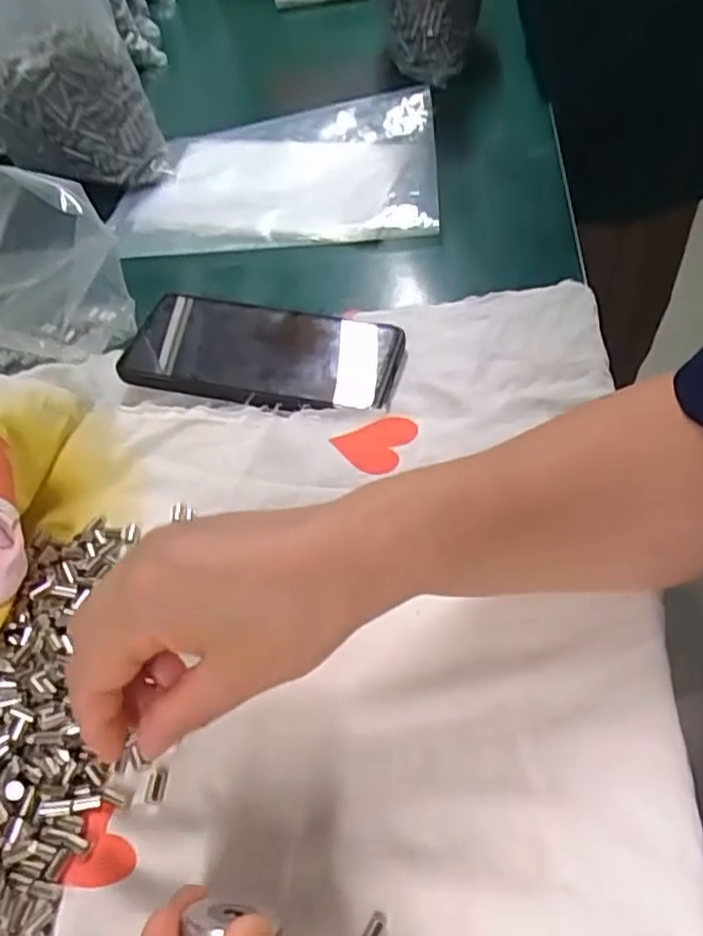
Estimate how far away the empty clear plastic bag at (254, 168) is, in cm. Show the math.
Edges: (107, 222), (438, 186)
Actual size ≈ 26.6 cm
Size in the image = sqrt((438 - 107)^2 + (222 - 186)^2) = 333 px
Focal length ≈ 700 px
Depth = focal length * actual size / size in the image = 700 * 26.6 / 333 = 55.9 cm
